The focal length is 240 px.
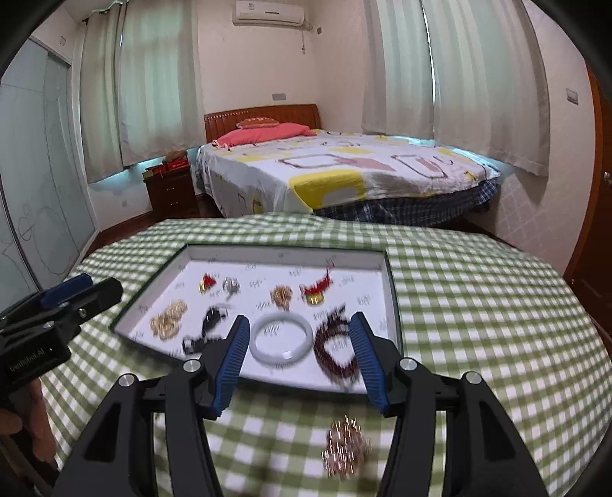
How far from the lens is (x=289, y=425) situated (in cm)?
16.4

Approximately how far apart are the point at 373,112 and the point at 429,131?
1.950 ft

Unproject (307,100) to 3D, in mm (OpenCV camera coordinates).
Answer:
(120, -2018, 2416)

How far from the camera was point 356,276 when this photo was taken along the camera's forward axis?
1.061ft

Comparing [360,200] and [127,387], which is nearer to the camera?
[127,387]

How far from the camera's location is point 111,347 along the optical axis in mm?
230

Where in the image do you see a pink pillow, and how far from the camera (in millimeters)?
(267,135), 1908 millimeters

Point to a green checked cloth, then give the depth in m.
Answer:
[477, 306], 0.248 m

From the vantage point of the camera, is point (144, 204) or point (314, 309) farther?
point (144, 204)

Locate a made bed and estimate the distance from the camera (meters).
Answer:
[344,172], 0.599 meters

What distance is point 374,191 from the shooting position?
24.85 inches

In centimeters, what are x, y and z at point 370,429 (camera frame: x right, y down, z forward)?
(6.1, 14.1, 15.3)

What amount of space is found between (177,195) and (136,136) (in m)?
0.810

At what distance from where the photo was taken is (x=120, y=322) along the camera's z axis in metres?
0.236

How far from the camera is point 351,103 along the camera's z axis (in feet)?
6.577

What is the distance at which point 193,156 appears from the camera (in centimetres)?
207.2

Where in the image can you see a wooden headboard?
[264, 113]

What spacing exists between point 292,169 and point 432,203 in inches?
22.48

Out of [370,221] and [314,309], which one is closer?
[314,309]

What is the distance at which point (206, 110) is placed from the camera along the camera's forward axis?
6.425 ft

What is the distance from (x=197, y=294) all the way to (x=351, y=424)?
265mm

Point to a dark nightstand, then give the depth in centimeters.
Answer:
[172, 190], 188.0 centimeters

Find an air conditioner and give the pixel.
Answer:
[269, 12]
